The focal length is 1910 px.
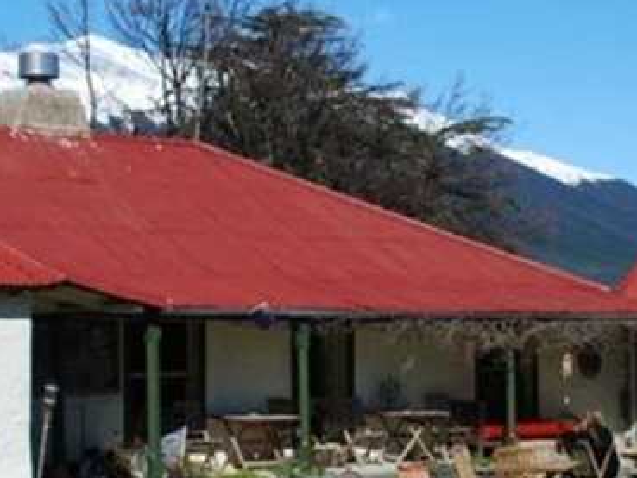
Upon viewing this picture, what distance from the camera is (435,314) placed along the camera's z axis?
85.5ft

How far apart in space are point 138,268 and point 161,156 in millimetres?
6254

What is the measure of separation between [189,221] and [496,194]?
2423 centimetres

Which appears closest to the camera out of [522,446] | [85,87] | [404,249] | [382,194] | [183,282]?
[522,446]

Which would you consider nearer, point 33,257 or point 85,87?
point 33,257

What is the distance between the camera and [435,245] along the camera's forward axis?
3025cm

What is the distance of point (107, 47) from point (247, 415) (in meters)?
30.8

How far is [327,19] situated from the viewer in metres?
50.9

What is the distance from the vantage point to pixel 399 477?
966 inches

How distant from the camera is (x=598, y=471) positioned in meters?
20.5

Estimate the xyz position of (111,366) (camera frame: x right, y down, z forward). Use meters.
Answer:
(-2.77, 1.71, 25.68)

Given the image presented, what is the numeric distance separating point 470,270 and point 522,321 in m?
2.37

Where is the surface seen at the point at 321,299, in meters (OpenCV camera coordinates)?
(0.05, 0.80, 25.42)

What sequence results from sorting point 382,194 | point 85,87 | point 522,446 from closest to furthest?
1. point 522,446
2. point 382,194
3. point 85,87

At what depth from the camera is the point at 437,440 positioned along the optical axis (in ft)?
88.9

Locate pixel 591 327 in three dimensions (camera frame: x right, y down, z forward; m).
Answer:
(4.05, 1.31, 28.20)

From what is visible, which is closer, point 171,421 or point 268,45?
point 171,421

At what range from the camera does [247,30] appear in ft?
168

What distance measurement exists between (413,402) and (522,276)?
2760mm

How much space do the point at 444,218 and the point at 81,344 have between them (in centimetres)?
2452

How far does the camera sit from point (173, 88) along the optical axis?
5206 centimetres

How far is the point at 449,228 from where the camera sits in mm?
48938

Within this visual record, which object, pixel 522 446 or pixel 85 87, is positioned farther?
pixel 85 87
